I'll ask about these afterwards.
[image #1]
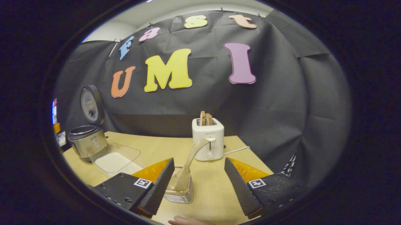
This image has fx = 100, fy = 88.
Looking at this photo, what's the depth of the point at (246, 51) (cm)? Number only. 41.1
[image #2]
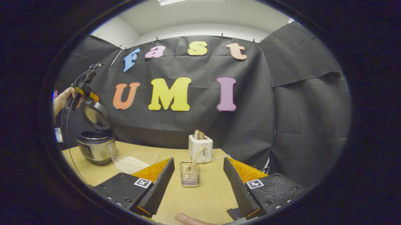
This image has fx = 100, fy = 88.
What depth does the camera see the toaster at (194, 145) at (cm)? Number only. 53.1
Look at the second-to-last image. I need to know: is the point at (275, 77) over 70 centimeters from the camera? Nope
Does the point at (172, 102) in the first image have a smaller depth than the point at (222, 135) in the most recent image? Yep
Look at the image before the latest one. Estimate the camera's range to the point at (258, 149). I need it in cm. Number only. 54.4
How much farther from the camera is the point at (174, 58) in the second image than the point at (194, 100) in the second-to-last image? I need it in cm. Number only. 20.7
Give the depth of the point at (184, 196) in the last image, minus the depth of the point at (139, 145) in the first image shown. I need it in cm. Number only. -25.3
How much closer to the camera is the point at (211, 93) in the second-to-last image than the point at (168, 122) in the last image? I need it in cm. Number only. 22.4
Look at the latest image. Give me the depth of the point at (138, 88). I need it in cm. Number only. 76.8
